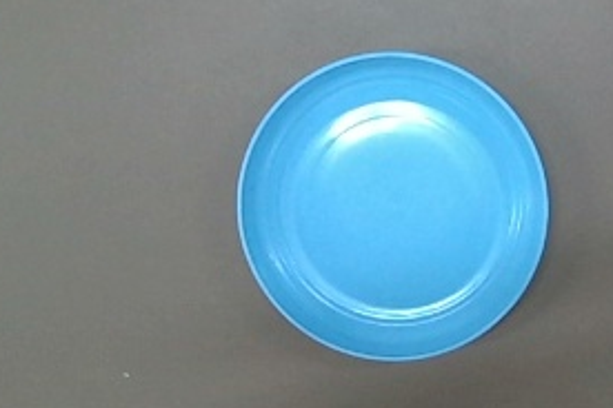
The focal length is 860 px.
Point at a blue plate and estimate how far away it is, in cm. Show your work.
Position in the image: (396, 207)
Edges: (283, 96), (503, 315)
Size in pixels = sqrt((503 - 283)^2 + (315 - 96)^2) = 310 px
True size: about 19.8 cm
Depth = focal length * true size / size in pixels = 860 * 19.8 / 310 = 54.9 cm
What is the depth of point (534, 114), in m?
0.562
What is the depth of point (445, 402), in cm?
58.2
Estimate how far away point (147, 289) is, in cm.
58.3
